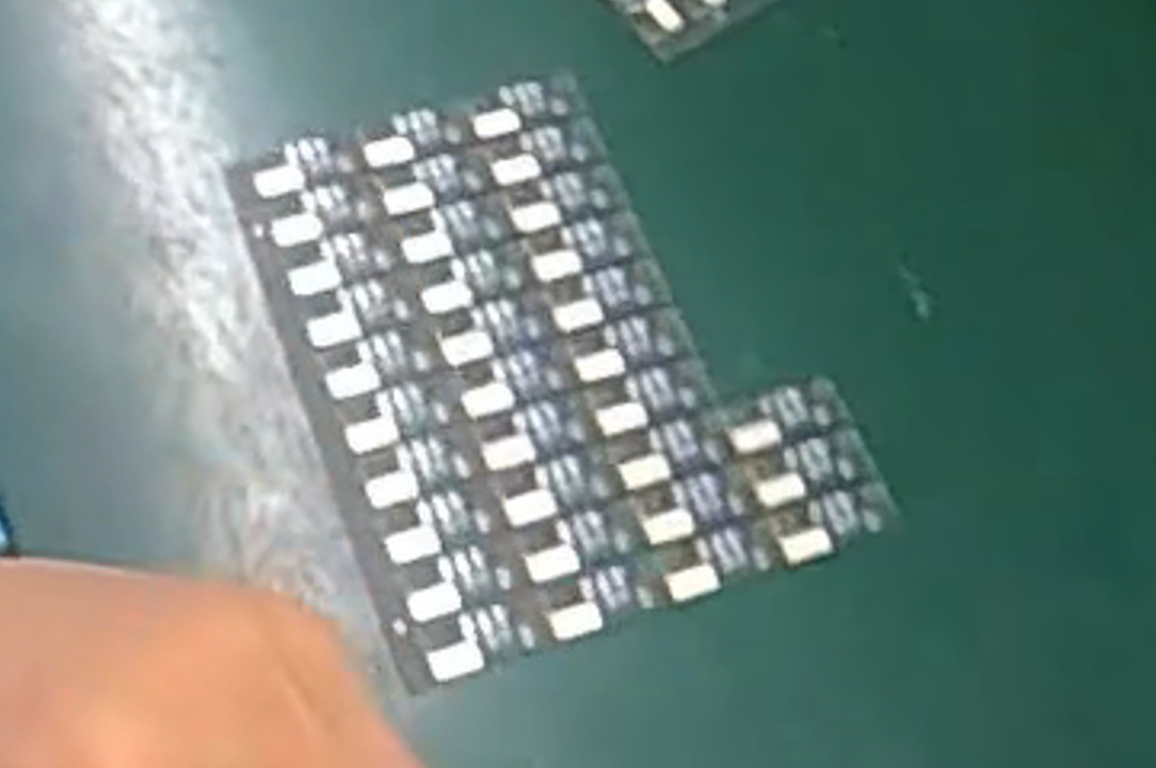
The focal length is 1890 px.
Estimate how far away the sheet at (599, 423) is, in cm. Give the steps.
Edges: (424, 110), (609, 633)
Actual span ~ 9.2 cm
Span in the image = sqrt((609 - 424)**2 + (633 - 110)**2) = 555 px
Depth = focal length * actual span / span in the image = 1890 * 9.2 / 555 = 31.3 cm
